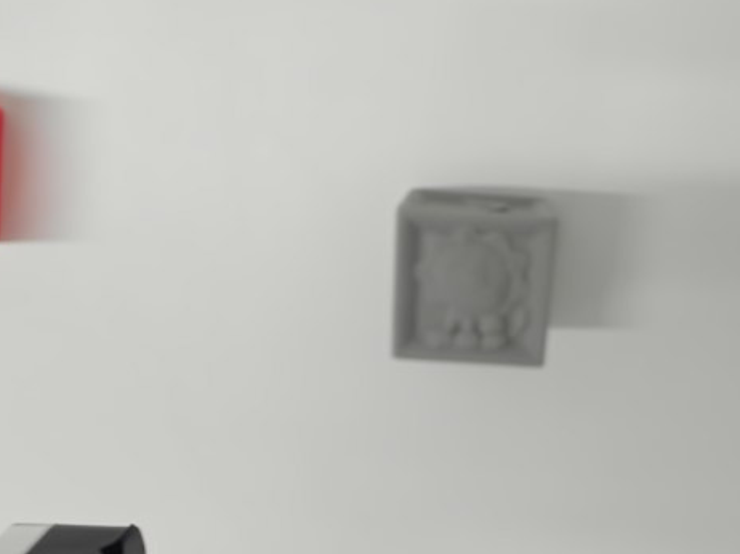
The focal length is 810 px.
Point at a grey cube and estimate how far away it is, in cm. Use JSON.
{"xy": [474, 248], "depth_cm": 27.4}
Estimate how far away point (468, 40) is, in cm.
30.3
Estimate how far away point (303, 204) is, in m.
0.32
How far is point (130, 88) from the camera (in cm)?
30.8
